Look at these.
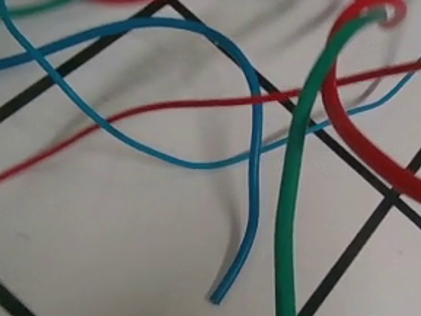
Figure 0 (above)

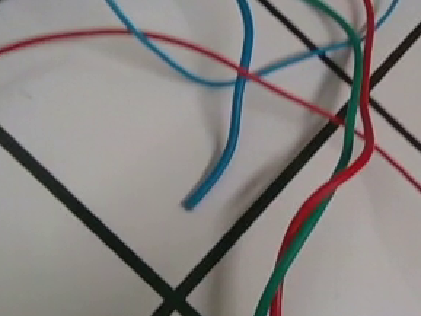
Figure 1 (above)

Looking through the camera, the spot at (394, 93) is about 8 inches away.
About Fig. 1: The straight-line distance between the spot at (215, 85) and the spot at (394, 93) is 3 inches.
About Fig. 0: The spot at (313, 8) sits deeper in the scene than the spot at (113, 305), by 2 inches.
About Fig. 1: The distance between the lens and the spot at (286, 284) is 7 inches.
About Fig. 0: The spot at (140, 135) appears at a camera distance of 7 inches.
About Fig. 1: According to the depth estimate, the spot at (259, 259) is 7 inches from the camera.
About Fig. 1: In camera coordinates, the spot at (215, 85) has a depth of 7 inches.
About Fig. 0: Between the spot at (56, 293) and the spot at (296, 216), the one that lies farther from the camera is the spot at (296, 216).
